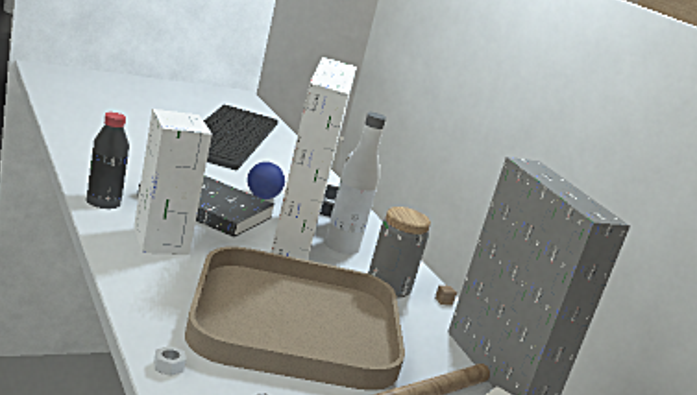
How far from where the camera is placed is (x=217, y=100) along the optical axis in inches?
79.07

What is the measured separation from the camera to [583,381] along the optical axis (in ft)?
4.840

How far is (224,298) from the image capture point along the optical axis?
45.03 inches

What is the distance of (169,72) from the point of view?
81.11 inches

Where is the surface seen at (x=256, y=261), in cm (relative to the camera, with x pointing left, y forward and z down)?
(13.5, 124.0, 9.5)

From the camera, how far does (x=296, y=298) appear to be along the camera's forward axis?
1.192m

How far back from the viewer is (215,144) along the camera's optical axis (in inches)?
65.95

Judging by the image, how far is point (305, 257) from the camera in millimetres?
1284

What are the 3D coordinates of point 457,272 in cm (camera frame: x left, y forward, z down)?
(-24.1, 183.9, 16.6)

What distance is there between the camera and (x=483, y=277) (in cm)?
113.7

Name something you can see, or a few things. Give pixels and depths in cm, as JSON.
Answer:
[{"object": "bottle", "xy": [357, 191], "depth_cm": 133.9}, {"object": "jar", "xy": [400, 248], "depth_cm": 123.4}, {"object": "box", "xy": [171, 181], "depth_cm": 118.5}]

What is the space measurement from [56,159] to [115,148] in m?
0.218
